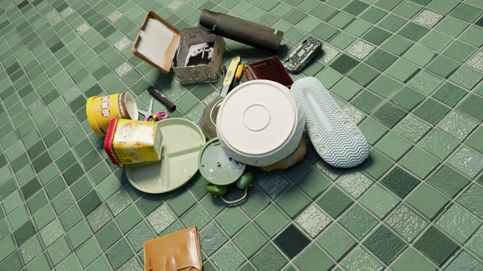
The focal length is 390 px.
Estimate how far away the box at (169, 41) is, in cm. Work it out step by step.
Opposite edges: (136, 36), (220, 69)
True size parallel to the image plane: about 27.4 cm
Size in pixels = sqrt((220 - 136)^2 + (69 - 36)^2) = 90 px
Depth = focal length * true size / size in pixels = 390 * 27.4 / 90 = 118.7 cm
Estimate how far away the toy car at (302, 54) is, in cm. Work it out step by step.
Opposite edges: (318, 39), (287, 70)
True size parallel to the image plane: about 12.3 cm
Size in pixels = sqrt((318 - 287)^2 + (70 - 39)^2) = 44 px
Depth = focal length * true size / size in pixels = 390 * 12.3 / 44 = 109.0 cm
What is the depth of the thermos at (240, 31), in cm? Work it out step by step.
Opposite edges: (200, 16), (280, 43)
True size parallel to the image plane: about 24.5 cm
Size in pixels = sqrt((280 - 200)^2 + (43 - 16)^2) = 84 px
Depth = focal length * true size / size in pixels = 390 * 24.5 / 84 = 113.8 cm
